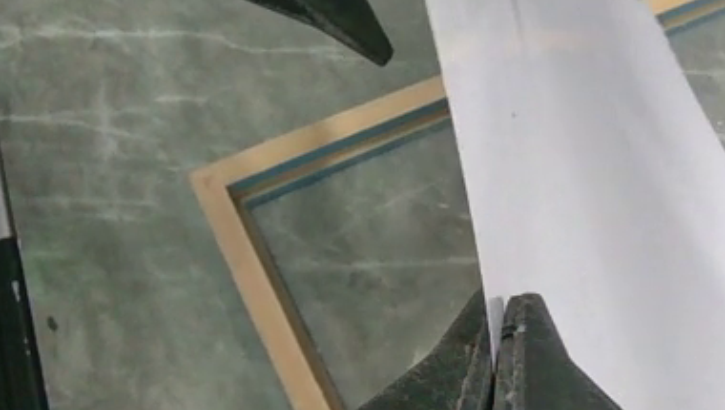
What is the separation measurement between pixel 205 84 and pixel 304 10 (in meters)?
0.186

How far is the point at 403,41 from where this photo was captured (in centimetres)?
49.4

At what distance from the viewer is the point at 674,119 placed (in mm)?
450

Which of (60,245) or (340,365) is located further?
(60,245)

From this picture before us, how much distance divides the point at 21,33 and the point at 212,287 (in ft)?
0.634

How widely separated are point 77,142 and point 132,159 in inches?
1.20

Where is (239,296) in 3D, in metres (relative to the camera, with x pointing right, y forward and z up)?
(-0.057, 0.425, -0.045)

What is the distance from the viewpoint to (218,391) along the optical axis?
404mm

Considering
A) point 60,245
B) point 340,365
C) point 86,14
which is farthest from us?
point 86,14

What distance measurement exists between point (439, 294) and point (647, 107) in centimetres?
16.2

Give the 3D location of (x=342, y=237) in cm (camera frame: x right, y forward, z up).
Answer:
(-0.8, 43.6, -1.7)

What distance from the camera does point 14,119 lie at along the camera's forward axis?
480mm

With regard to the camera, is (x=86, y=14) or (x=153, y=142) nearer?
(x=153, y=142)

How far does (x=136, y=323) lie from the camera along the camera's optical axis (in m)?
0.422

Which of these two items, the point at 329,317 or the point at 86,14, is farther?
the point at 86,14

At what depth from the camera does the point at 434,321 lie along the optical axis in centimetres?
41.2

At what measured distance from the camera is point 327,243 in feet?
1.427

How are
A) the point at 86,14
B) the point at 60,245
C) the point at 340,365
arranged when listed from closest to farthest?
1. the point at 340,365
2. the point at 60,245
3. the point at 86,14

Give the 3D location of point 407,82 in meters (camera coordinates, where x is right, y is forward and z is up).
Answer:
(0.027, 0.479, 0.070)

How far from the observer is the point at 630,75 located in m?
0.464

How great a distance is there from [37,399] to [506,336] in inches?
13.32

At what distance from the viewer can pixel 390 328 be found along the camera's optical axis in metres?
0.411

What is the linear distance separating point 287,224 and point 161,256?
2.44 inches
